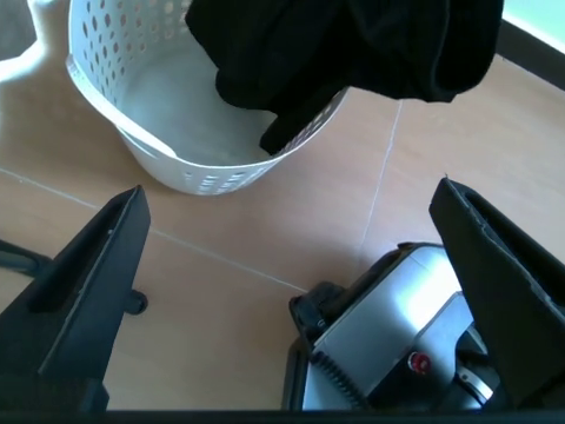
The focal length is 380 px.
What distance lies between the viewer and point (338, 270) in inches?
33.99

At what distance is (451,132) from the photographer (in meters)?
1.06

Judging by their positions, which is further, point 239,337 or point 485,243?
point 239,337

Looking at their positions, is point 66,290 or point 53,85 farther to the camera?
point 53,85

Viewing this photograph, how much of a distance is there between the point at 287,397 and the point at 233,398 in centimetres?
20.0

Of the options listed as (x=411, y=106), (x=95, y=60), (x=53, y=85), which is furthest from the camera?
(x=411, y=106)

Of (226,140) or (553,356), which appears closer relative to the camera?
(553,356)

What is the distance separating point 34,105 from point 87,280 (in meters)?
0.79

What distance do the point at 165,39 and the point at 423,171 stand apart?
68.4 centimetres

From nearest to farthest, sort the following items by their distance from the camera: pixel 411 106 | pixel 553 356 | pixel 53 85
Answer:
pixel 553 356 < pixel 53 85 < pixel 411 106

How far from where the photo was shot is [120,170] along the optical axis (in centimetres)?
75.6

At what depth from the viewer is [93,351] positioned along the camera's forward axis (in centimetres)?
11.4

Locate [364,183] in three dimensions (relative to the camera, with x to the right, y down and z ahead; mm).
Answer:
(196, -70, 937)

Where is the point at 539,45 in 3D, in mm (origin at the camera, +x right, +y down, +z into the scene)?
(725, -471, 1115)

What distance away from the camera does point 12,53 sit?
0.70m

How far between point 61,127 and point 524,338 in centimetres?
82.9

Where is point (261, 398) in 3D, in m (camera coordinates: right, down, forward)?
(-0.040, 0.360, 0.739)

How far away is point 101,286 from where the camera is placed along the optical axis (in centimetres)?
11.8

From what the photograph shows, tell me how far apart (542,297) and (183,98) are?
31.09 inches

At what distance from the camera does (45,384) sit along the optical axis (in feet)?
0.28

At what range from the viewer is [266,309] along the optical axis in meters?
0.79

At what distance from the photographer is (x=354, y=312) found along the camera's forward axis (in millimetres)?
594

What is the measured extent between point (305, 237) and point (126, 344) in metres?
0.42
